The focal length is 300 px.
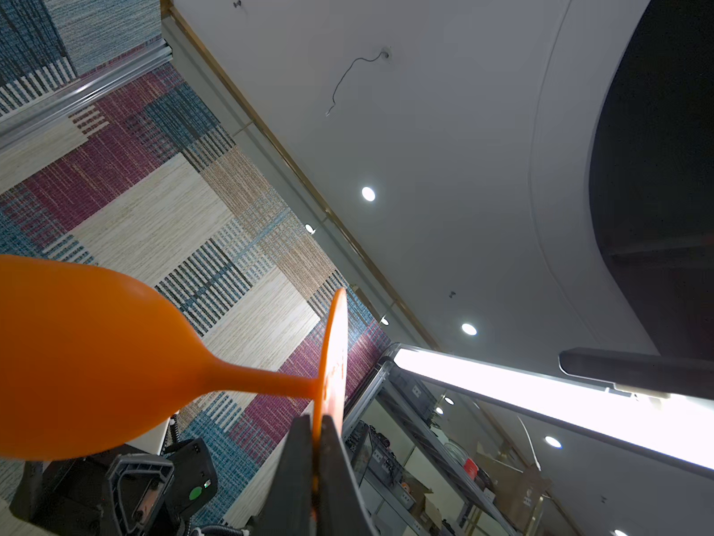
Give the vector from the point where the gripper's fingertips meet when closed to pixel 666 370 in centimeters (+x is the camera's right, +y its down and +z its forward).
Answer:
(35.4, 5.8, 30.2)

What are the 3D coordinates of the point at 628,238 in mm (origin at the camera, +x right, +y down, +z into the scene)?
(1342, -144, 1741)

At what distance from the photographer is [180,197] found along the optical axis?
0.687 metres

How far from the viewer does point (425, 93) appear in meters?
1.581

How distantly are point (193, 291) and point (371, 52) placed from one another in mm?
1511

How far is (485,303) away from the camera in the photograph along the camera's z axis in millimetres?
2423

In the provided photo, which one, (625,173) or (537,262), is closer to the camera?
(625,173)

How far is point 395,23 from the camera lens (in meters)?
1.427

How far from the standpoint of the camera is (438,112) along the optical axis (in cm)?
160.9

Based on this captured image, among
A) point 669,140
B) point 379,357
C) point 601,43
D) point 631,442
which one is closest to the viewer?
point 631,442

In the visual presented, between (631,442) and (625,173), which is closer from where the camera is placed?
(631,442)

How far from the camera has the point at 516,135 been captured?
4.879ft

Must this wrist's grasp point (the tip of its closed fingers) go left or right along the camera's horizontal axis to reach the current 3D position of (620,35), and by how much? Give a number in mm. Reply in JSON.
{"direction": "right", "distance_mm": 862}

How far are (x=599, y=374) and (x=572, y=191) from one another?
4.438 feet

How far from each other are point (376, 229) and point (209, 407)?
2081 mm

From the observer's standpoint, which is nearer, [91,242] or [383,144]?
[91,242]

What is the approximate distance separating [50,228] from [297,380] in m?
0.791

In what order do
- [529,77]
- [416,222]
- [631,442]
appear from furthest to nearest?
1. [416,222]
2. [529,77]
3. [631,442]

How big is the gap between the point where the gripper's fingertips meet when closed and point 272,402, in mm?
776

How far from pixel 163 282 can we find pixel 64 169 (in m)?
0.316

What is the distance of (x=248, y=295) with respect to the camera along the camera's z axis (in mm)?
758

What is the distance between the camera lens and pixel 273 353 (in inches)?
30.96

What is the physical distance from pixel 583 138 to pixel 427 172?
733mm

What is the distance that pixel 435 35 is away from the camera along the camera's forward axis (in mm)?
1377

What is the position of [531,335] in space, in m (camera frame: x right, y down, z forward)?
(1.211, 0.442, 2.362)

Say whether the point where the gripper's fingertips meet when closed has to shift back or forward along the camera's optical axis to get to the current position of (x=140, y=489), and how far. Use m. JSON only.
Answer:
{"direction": "forward", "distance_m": 0.144}

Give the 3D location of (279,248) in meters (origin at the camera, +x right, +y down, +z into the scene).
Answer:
(-0.219, -0.052, 0.807)
